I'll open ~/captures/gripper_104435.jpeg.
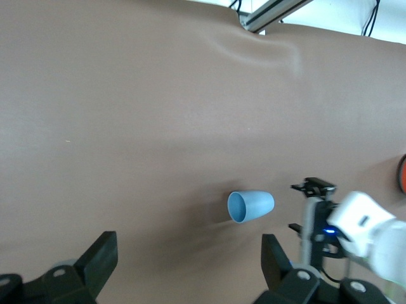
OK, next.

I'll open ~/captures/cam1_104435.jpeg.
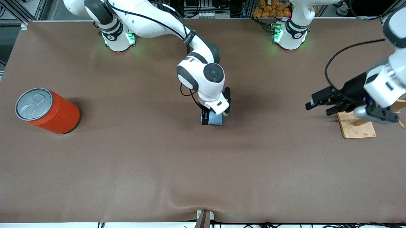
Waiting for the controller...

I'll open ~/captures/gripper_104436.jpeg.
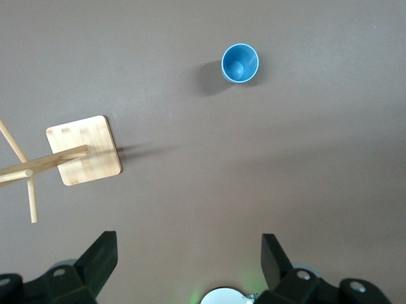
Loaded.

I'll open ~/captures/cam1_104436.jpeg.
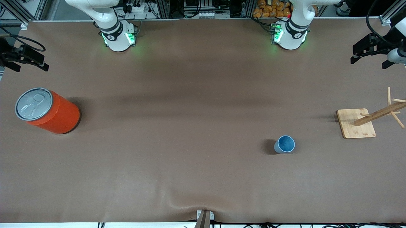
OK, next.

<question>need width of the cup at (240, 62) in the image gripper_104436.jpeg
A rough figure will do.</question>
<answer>Approx. 9cm.</answer>
